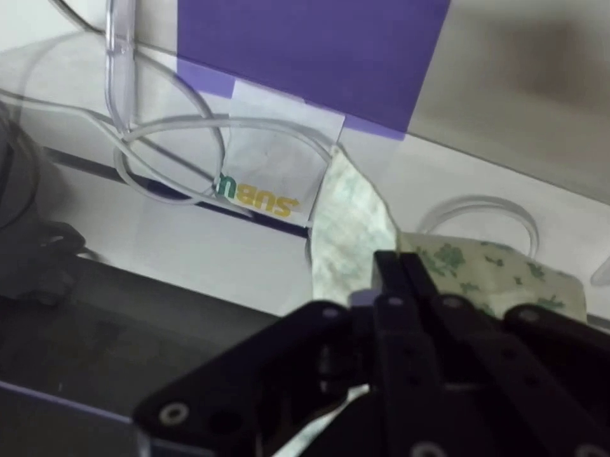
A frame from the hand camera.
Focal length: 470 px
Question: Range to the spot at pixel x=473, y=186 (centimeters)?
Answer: Estimated at 53.8 cm.

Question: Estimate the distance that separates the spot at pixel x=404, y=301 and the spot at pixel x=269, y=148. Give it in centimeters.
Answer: Looks like 43.9 cm.

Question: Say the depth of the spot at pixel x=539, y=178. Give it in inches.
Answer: The depth is 20.5 in.

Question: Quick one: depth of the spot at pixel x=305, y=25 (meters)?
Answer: 0.463 m, roughly.

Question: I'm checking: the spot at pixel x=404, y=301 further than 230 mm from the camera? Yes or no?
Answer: no

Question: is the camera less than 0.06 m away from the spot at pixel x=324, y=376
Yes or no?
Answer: no

